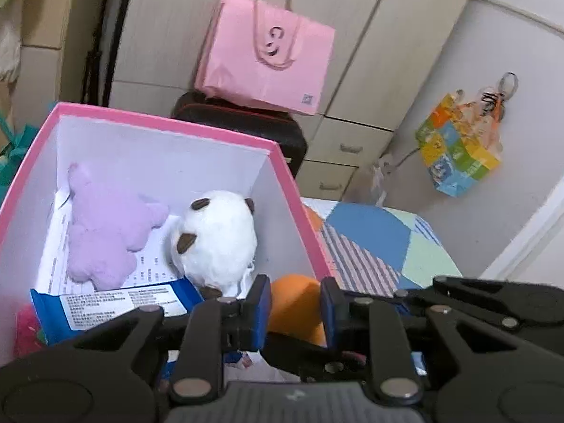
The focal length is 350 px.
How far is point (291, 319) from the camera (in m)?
0.156
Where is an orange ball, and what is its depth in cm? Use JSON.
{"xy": [295, 309], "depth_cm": 15.7}
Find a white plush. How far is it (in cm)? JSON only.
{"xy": [213, 260], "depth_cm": 27.6}
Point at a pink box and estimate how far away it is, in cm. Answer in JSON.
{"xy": [171, 161], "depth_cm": 30.8}
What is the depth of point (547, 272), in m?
1.030
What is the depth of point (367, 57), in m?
1.089
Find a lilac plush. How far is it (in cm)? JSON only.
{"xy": [111, 223], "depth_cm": 26.8}
